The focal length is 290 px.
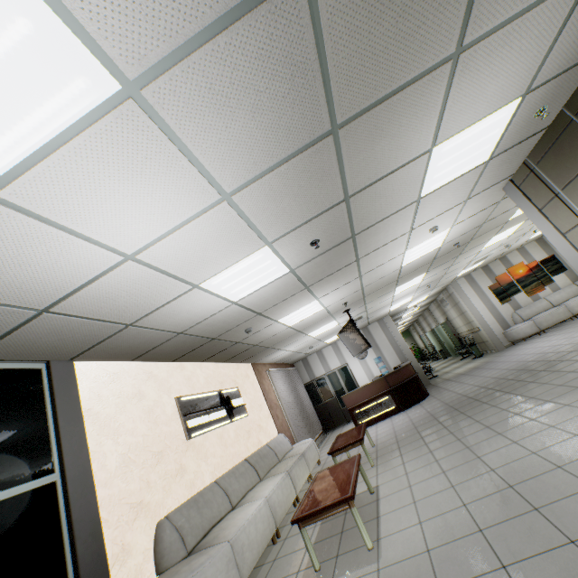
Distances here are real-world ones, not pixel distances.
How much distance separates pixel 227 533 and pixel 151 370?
8.76ft

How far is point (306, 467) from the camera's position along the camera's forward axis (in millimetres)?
6594

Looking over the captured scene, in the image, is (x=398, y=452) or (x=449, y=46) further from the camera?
(x=398, y=452)

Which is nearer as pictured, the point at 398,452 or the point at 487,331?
the point at 398,452

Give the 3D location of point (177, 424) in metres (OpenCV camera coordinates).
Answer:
(-1.89, 2.31, 4.90)

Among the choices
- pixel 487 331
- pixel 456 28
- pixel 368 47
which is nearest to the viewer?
pixel 368 47

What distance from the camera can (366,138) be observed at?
2.47m

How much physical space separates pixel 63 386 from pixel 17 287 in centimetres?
179

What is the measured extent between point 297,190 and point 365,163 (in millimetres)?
717

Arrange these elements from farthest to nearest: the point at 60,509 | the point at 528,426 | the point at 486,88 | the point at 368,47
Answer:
the point at 528,426 → the point at 60,509 → the point at 486,88 → the point at 368,47

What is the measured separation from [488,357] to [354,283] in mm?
9042

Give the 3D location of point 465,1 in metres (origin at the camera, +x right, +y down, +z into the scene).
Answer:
(1.09, -1.78, 1.79)

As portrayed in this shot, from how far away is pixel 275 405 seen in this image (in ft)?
30.4

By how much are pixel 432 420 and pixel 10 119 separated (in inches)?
315

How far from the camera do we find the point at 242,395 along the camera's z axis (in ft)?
24.8

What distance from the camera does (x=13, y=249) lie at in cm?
195

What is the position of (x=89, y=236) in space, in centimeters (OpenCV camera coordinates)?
(-146, -39, 212)

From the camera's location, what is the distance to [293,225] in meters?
3.17

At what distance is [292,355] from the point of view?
37.3ft

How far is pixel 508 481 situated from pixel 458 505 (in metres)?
0.58

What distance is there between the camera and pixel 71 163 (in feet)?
5.34

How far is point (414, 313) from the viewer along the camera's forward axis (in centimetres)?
1806

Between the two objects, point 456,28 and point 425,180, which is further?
point 425,180
